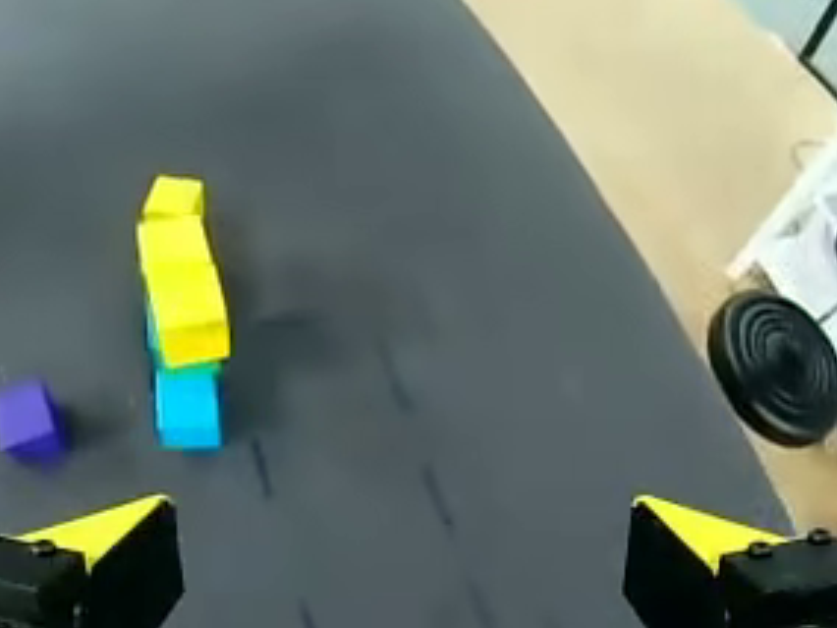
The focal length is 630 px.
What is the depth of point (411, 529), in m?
0.296
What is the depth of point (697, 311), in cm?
150.6
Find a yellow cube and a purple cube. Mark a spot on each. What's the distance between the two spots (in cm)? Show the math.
Yellow cube: at (187, 293), depth ≈ 24.7 cm
Purple cube: at (25, 414), depth ≈ 25.2 cm
Offset in the image plane ≈ 11.1 cm
Depth offset = 25.2 − 24.7 = 0.5 cm
Distance = √(offset in the image plane² + depth offset²) = √(11.1² + 0.5²) = 11.1 cm
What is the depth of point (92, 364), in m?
0.308
